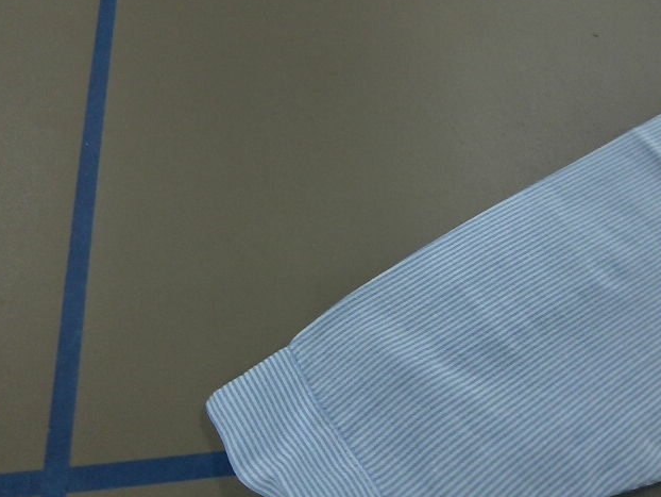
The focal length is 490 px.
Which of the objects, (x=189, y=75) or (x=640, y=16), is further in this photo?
(x=640, y=16)

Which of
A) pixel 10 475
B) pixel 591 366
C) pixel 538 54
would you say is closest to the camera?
pixel 10 475

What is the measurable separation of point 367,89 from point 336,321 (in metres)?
0.125

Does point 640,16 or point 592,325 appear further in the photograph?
point 640,16

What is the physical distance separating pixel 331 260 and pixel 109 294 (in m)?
0.092

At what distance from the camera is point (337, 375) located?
19.1 cm

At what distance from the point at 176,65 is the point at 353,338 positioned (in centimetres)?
16.3

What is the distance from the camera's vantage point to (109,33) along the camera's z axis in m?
0.253

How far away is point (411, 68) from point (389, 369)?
16.1 cm

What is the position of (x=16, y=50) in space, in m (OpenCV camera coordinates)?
(-0.155, -0.098, 0.244)

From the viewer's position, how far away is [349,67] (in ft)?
0.851

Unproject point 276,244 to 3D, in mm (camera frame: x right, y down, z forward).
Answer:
(-24, -2, 217)

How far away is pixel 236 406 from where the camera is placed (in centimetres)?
18.5

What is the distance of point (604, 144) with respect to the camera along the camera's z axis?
0.253 meters

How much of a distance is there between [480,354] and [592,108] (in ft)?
0.504

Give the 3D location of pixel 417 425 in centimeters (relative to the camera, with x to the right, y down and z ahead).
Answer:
(3.3, 6.6, 18.5)

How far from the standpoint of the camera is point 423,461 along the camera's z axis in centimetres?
18.1

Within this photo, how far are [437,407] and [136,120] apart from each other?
0.186 metres

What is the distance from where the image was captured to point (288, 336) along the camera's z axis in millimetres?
201

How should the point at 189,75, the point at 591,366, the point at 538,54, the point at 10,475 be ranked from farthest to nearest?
the point at 538,54 > the point at 189,75 > the point at 591,366 > the point at 10,475

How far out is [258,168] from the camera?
0.759ft

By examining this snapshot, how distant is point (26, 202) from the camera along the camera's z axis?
0.214 meters

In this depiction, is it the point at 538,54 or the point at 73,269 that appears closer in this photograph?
the point at 73,269
